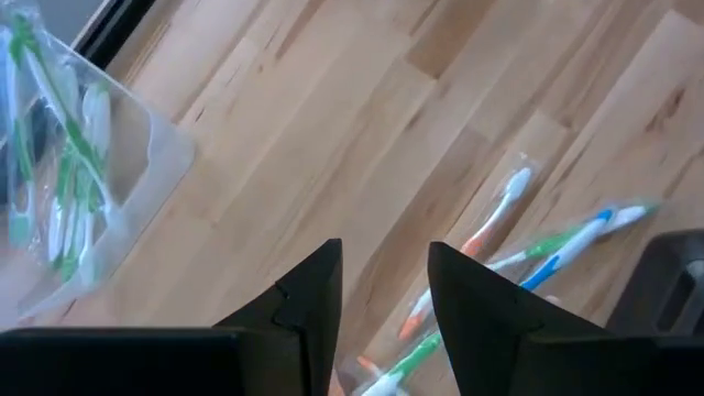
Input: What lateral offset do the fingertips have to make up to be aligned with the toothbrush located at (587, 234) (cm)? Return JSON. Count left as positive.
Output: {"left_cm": -18.7}
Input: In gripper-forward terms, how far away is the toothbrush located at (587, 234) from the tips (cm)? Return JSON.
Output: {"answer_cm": 17.5}
